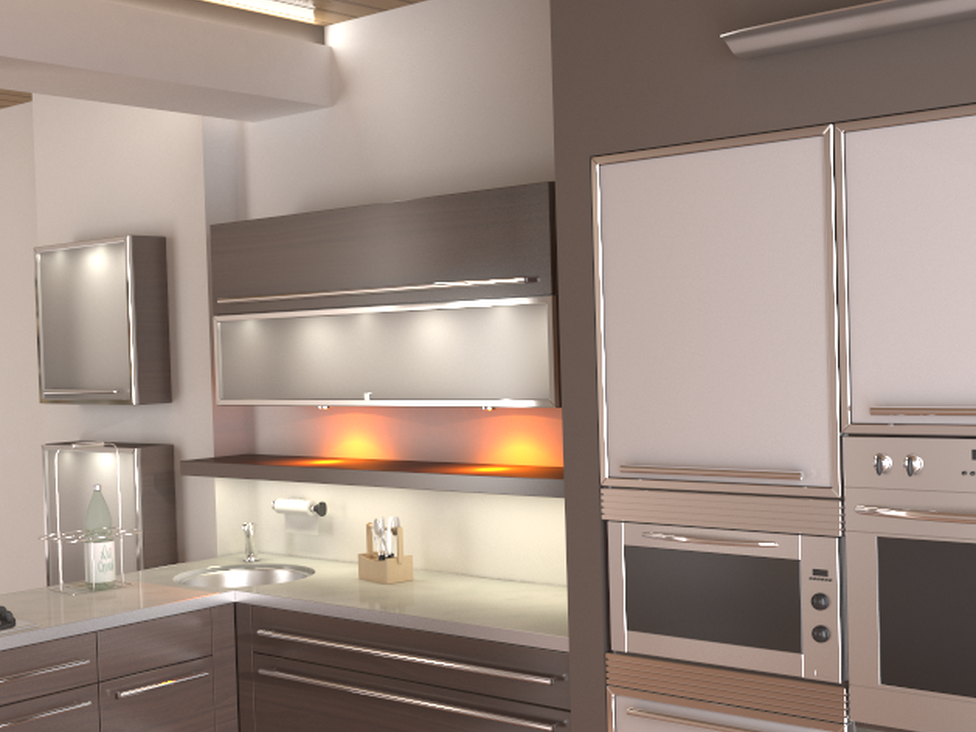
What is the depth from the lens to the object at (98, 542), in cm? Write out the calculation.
Edges: (97, 484), (97, 588)
True size across the line of sight ≈ 32.3 cm
Size in the image = 588 - 484 = 104 px
Focal length ≈ 1380 px
Depth = focal length × true size / size in the image = 1380 × 32.3 / 104 = 428.6 cm
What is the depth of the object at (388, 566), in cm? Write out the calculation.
Edges: (372, 522), (372, 582)
True size across the line of sight ≈ 18.3 cm
Size in the image = 582 - 522 = 60 px
Depth = focal length × true size / size in the image = 1380 × 18.3 / 60 = 420.9 cm
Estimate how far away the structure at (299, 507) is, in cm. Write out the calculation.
Edges: (272, 504), (327, 509)
True size across the line of sight ≈ 18.8 cm
Size in the image = √((327 - 272)² + (509 - 504)²) = 55 px
Depth = focal length × true size / size in the image = 1380 × 18.8 / 55 = 471.7 cm
